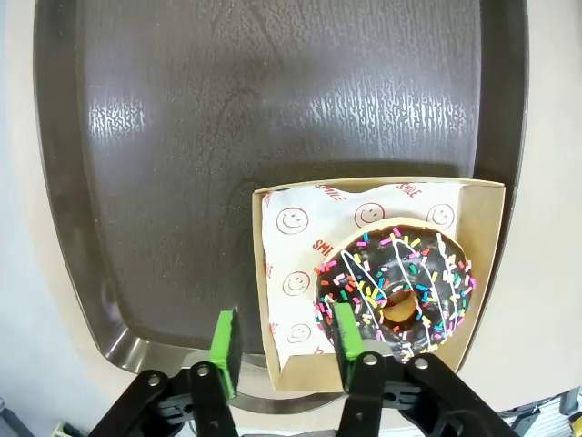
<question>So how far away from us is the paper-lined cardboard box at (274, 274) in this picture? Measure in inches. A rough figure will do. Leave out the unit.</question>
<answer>7</answer>
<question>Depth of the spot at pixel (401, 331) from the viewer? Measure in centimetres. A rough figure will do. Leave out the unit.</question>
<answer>18</answer>
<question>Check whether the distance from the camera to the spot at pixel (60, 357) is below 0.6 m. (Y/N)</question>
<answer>Y</answer>
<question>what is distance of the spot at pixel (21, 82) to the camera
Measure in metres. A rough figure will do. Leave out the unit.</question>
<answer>0.17</answer>
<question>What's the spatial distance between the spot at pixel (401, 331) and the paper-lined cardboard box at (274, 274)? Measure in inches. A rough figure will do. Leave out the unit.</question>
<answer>3</answer>
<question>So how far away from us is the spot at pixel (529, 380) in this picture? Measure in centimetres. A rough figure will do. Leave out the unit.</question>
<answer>25</answer>
